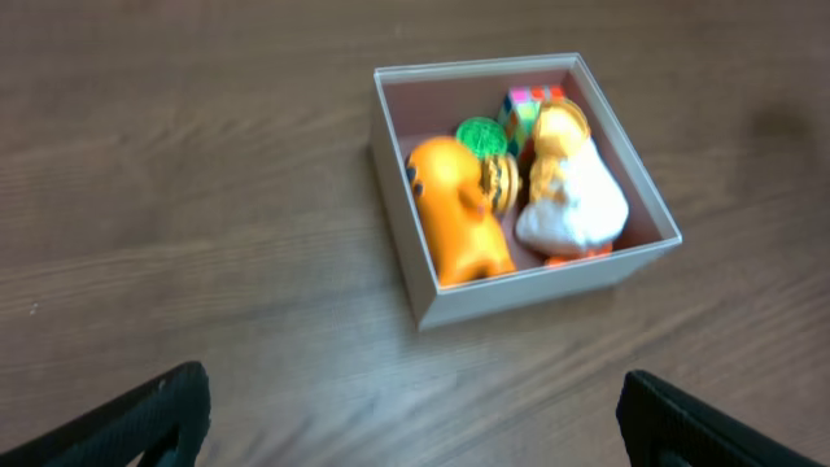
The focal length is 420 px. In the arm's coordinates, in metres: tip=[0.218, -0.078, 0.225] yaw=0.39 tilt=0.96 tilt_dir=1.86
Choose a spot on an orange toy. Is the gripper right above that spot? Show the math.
Orange toy: pixel (462, 228)
Where the gripper would land: (366, 436)
Gap right in the picture ≈ 0.060 m
Gap up in the picture ≈ 0.139 m
Picture right, in the arm's axes = (cos(yaw), sin(yaw)) = (cos(0.39), sin(0.39)) = (0.925, 0.380)
Picture up, in the arm's axes = (-sin(yaw), cos(yaw)) = (-0.380, 0.925)
Move = gap right × picture right + gap up × picture up = 0.060 × (0.925, 0.380) + 0.139 × (-0.380, 0.925) = (0.003, 0.151) m
Target = tip + move = (0.218, -0.078) + (0.003, 0.151) = (0.221, 0.073) m
Distance to move = √(0.003² + 0.151²) = 0.151 m
Lined up (within 0.02 m)? 0.151 ≥ 0.02, so no
